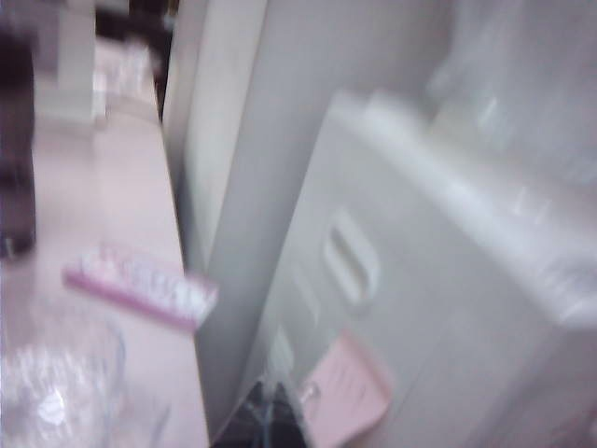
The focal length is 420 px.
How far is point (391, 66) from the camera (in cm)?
41.3
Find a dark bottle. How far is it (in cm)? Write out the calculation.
Position in the image: (17, 117)
Edges: (17, 37), (17, 255)
Apparent span = 255 - 37 = 218 px
Physical span ≈ 18.9 cm
Depth = focal length * physical span / apparent span = 420 * 18.9 / 218 = 36.4 cm
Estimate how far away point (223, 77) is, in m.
0.47
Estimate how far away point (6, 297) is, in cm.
35.1
